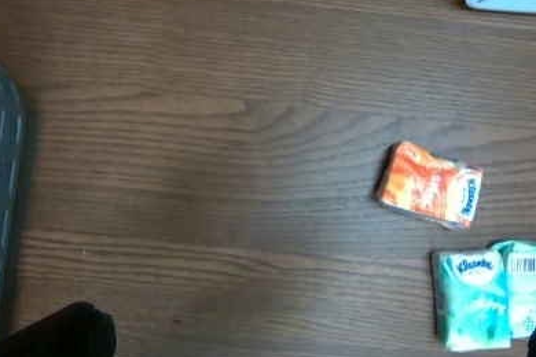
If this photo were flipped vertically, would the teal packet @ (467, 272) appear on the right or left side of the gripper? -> right
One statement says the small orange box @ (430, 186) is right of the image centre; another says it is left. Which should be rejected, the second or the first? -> the second
